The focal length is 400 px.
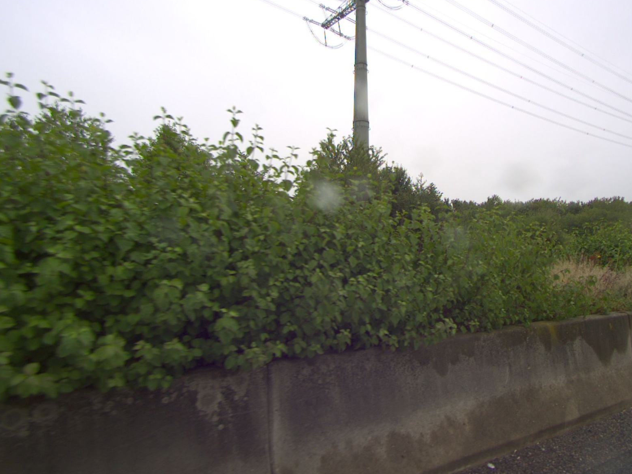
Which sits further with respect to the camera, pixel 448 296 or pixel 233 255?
pixel 448 296

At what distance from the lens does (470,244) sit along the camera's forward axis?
3187 mm

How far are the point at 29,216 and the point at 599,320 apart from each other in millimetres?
4734

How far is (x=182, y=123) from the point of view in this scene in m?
2.52

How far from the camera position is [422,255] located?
3165mm

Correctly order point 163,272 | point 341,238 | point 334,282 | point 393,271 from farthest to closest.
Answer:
point 393,271
point 341,238
point 334,282
point 163,272

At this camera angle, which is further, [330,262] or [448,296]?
[448,296]

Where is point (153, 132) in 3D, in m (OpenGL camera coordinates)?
(-0.95, 0.59, -2.44)

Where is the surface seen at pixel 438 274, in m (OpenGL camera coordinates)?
(1.01, -0.29, -3.23)

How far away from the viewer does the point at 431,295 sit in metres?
2.93

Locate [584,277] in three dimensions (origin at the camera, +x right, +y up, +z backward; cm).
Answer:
(266, -38, -382)

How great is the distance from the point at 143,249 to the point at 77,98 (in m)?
0.86

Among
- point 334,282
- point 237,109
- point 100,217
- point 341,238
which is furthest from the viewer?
point 341,238

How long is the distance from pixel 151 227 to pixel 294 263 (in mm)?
835

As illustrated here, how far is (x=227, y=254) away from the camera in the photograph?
2.53 meters

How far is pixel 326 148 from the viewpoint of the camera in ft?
8.07

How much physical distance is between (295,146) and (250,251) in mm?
664

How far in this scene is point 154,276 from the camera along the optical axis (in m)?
2.06

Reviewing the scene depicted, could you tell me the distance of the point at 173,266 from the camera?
210 cm

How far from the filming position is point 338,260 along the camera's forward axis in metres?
2.79

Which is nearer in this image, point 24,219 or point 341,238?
point 24,219

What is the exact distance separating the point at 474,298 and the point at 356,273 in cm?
106

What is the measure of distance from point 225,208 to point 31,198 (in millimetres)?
983
